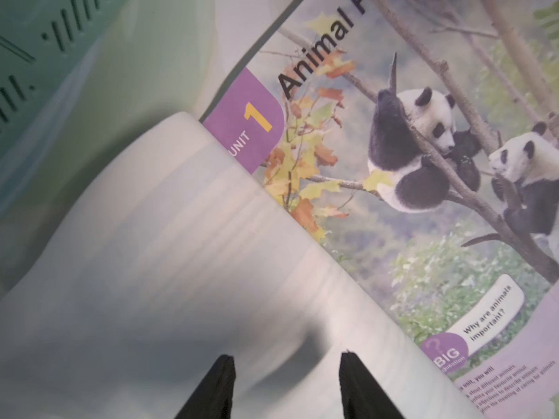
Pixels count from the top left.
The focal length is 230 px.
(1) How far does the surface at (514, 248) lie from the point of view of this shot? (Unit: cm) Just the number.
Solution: 13.0
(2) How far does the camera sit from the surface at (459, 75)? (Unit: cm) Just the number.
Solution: 12.3
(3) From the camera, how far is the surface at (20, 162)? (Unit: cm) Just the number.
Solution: 12.7
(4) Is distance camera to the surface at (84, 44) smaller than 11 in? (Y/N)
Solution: Y
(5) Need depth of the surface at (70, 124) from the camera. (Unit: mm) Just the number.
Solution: 127
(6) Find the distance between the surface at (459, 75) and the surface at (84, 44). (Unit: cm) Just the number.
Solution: 18.9
